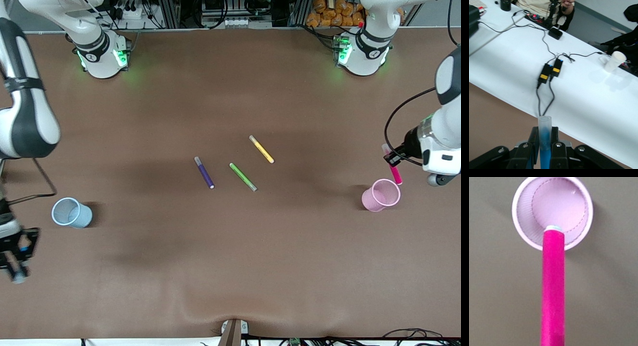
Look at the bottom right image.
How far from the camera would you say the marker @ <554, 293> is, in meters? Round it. 0.16 meters.
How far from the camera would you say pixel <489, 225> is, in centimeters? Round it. 41 centimeters.
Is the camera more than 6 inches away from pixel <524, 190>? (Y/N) Y.
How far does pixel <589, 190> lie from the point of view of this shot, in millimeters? 380 millimeters.
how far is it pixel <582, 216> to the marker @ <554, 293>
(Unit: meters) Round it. 0.24 meters.
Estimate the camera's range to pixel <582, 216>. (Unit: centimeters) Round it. 39 centimeters.
